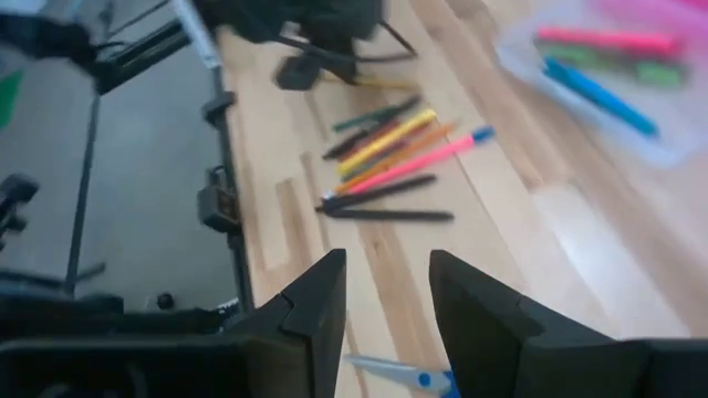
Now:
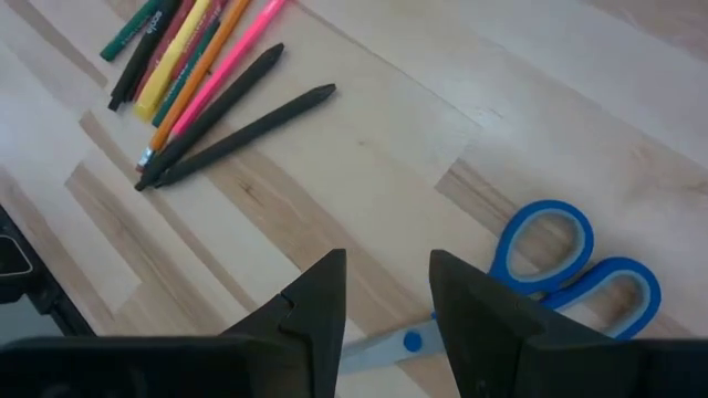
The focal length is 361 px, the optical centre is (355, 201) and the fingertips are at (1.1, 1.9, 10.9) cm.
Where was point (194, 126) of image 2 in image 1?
[363, 193]
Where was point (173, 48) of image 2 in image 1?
[373, 144]
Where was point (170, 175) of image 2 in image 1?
[337, 212]
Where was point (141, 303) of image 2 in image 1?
[283, 271]
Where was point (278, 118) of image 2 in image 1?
[412, 215]
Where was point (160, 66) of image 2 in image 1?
[361, 151]
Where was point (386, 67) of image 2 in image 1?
[487, 222]
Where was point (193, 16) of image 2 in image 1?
[394, 134]
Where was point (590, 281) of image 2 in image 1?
out of view
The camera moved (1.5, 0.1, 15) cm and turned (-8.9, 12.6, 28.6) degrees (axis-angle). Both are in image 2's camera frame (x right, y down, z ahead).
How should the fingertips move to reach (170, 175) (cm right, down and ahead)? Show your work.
In image 1: (337, 212)
Lens distortion: small
With the camera's turn undone = (337, 212) rotated by (8.9, -12.6, -28.6) degrees = (252, 185)
Parallax in x = 252 - 170 = 82 px
Pixels from centre = 252 - 355 = -103 px
Depth = (focal length * move right - pixels from centre * move ahead) / parallax = (361 * 1.5 - (-103) * 15) / 82 = (541.5 - (-1545)) / 82 = 2086.5 / 82 = 25.4 cm
Right of the camera = (x - centre x) * depth / focal length = (170 - 355) * 25.4 / 361 = -13.0 cm
Down from the camera = (y - centre y) * depth / focal length = (175 - 201) * 25.4 / 361 = -1.8 cm
From the fingertips = (right, down, depth) - fingertips = (-13.0, -1.8, 25.4) - (1.1, 1.9, 10.9) = (-14.1, -3.7, 14.5) cm
Would closing now pinch that exact spot? no
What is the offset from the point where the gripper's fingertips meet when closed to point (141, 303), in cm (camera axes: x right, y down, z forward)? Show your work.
In image 1: (283, 271)
Lens distortion: small
With the camera's turn undone = (283, 271) rotated by (8.9, -12.6, -28.6) degrees = (233, 265)
Parallax in x = 233 - 141 = 92 px
Pixels from centre = 233 - 355 = -122 px
Depth = (focal length * move right - pixels from centre * move ahead) / parallax = (361 * 1.5 - (-122) * 15) / 92 = (541.5 - (-1830)) / 92 = 2371.5 / 92 = 25.8 cm
Right of the camera ≈ -15.5 cm
Down from the camera ≈ 7.4 cm
From the fingertips = (right, down, depth) - fingertips = (-15.5, 7.4, 25.8) - (1.1, 1.9, 10.9) = (-16.6, 5.5, 14.9) cm
Would closing now pinch that exact spot? no
